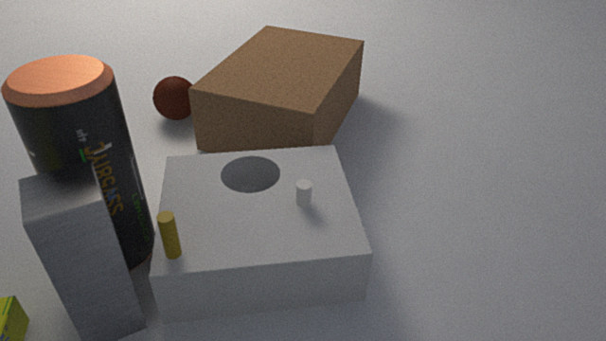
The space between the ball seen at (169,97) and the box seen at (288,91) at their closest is 2.5 cm.
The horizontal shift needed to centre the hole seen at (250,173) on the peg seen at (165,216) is 8.2 cm.
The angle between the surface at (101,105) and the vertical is 0 degrees.
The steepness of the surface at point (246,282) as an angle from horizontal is 90 degrees.
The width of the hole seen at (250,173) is 4.2 cm.
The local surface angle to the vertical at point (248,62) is 90 degrees.
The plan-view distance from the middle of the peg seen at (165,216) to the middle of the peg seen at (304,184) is 8.6 cm.
